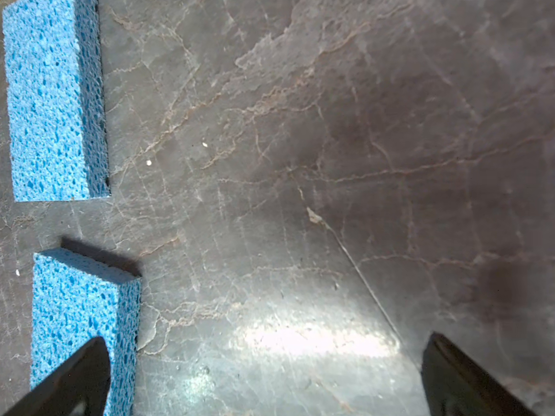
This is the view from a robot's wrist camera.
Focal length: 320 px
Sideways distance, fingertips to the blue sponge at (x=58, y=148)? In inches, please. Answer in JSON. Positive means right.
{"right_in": -4.5}
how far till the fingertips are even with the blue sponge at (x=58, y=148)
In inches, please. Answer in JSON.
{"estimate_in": 4.5}
